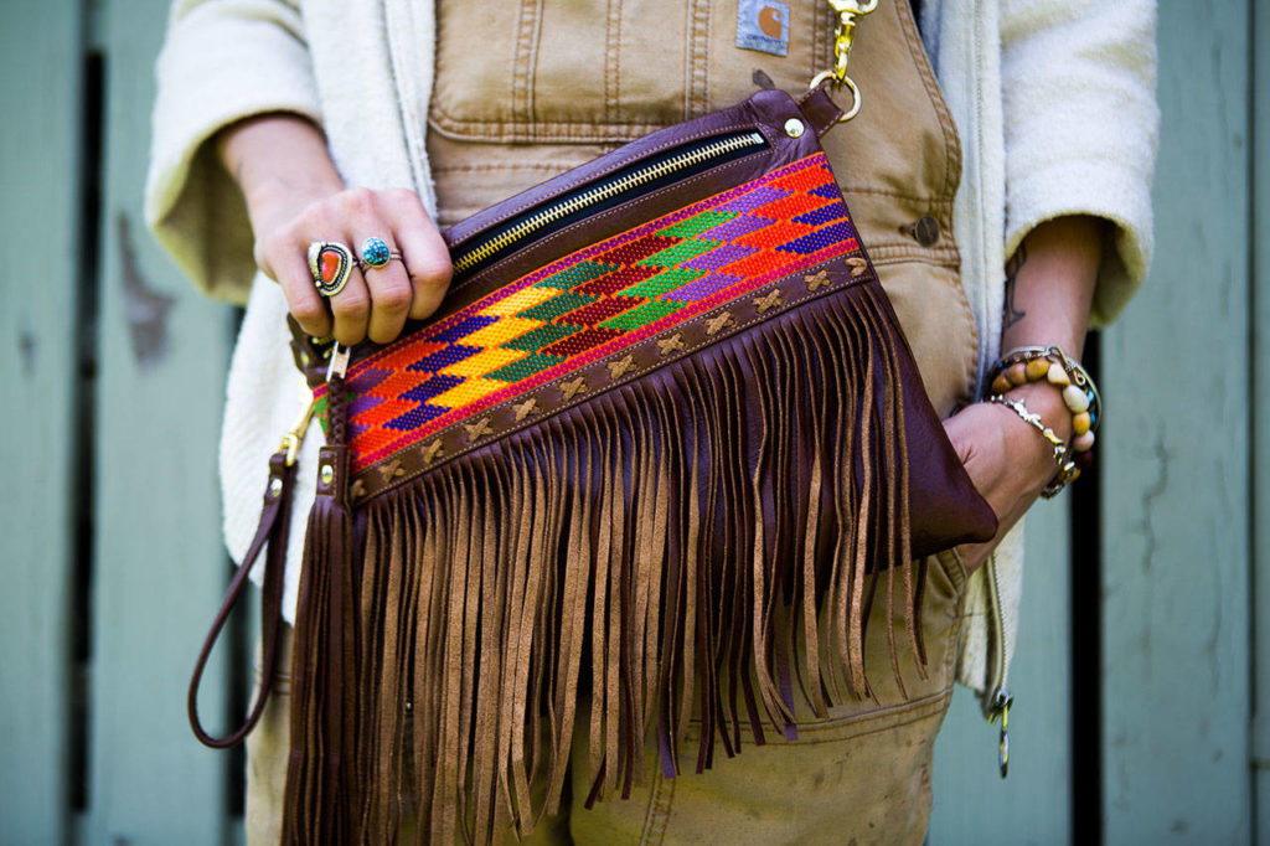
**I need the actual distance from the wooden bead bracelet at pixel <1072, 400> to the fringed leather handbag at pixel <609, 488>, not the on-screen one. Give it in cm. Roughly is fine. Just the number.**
23

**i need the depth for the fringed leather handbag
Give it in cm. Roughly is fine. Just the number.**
45

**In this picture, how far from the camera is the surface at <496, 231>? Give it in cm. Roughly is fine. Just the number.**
45

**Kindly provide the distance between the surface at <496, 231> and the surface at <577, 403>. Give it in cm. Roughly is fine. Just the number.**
8

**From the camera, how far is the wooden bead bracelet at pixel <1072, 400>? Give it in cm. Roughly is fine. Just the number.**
51

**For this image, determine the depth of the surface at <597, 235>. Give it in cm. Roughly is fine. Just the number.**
46

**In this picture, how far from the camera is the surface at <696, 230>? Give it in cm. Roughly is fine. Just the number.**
46

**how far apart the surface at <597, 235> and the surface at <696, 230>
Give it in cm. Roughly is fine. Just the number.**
4

